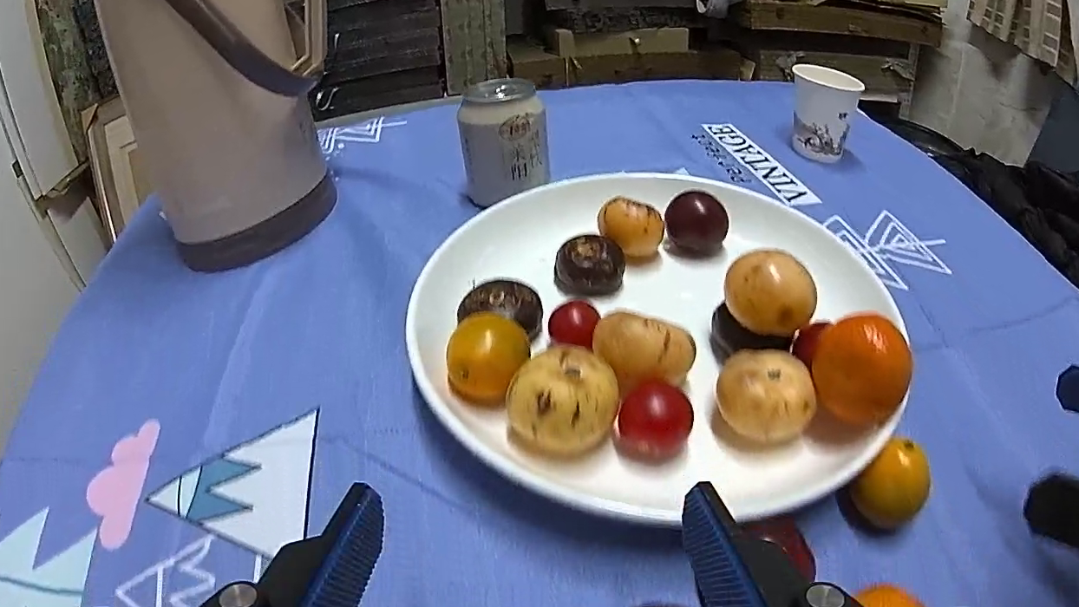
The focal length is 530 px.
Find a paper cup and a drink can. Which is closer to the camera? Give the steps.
Paper cup: at (827, 94), depth ≈ 39.0 cm
Drink can: at (500, 117), depth ≈ 34.3 cm
Depths: 34.3 < 39.0
Closer to the camera: drink can
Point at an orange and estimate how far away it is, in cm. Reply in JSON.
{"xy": [861, 368], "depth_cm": 18.3}
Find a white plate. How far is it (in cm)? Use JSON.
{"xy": [514, 238], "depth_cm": 32.9}
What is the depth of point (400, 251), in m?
0.366
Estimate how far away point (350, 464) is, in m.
0.240
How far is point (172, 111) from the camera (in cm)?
29.1
